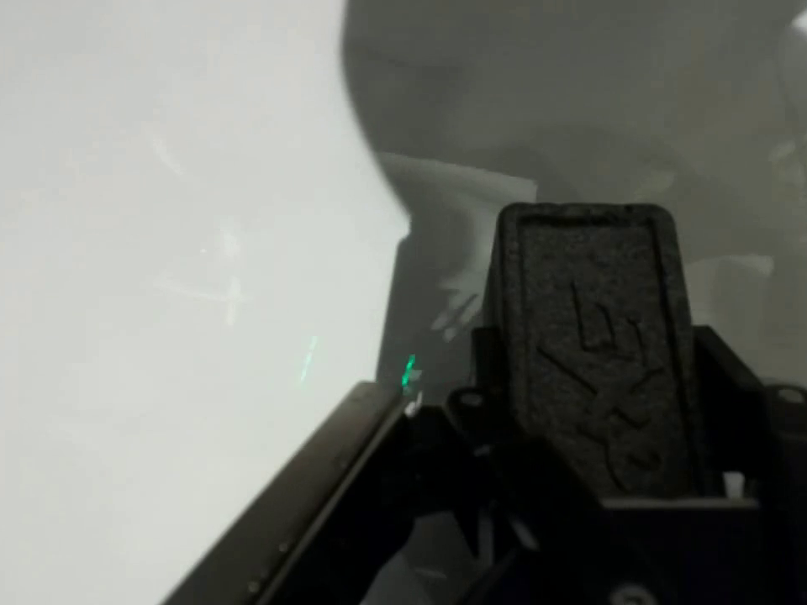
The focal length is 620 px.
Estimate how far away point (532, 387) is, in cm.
14.3
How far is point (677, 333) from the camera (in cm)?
14.9
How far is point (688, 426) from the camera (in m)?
0.139
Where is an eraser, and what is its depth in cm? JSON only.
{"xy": [595, 277], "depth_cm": 15.7}
